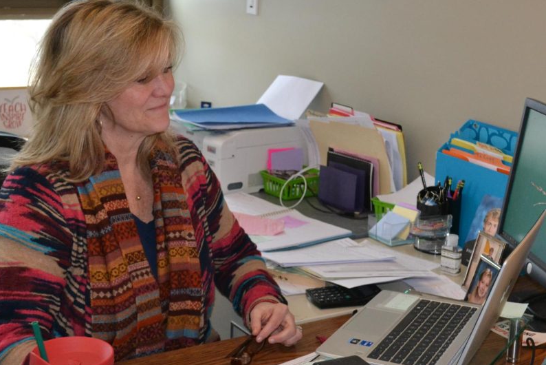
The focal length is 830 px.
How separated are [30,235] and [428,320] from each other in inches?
29.7

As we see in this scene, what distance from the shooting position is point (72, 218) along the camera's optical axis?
1591 mm

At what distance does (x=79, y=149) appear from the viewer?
164 centimetres

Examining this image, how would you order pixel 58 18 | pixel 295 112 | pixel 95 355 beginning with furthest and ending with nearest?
pixel 295 112
pixel 58 18
pixel 95 355

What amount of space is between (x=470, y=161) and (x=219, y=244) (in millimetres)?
725

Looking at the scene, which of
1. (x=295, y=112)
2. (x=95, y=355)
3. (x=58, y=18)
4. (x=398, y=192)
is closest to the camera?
(x=95, y=355)

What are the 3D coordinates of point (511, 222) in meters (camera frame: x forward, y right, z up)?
(1.87, 0.54, -0.09)

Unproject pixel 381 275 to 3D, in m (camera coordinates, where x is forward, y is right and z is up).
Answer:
(1.88, 0.24, -0.21)

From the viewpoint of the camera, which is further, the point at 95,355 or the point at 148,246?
the point at 148,246

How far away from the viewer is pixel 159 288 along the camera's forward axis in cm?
172

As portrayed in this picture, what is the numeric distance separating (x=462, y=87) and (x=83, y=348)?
1.47 metres

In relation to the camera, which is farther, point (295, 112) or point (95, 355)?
point (295, 112)

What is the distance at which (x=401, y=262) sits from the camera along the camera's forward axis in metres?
2.00

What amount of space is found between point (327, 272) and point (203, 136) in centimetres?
86

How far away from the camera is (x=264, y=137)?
2.63 meters

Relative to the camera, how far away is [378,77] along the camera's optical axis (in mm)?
2609

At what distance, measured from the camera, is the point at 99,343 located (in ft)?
3.89

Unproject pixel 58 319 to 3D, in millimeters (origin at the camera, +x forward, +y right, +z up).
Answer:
(1591, -405, -258)

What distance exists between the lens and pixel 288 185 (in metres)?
2.54

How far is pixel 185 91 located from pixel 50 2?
687 millimetres

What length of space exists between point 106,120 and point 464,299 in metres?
0.82

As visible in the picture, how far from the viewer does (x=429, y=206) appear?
2119 mm

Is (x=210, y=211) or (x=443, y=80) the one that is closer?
(x=210, y=211)
